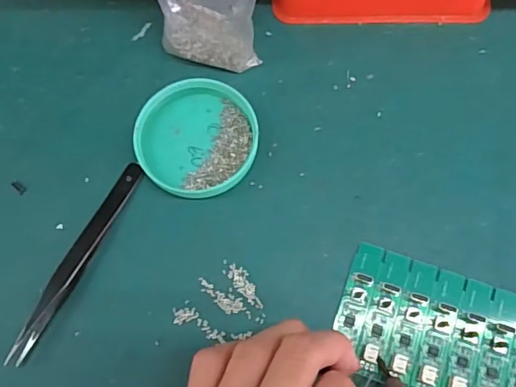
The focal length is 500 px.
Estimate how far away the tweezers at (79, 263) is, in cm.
25.9
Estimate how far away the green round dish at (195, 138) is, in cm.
27.6
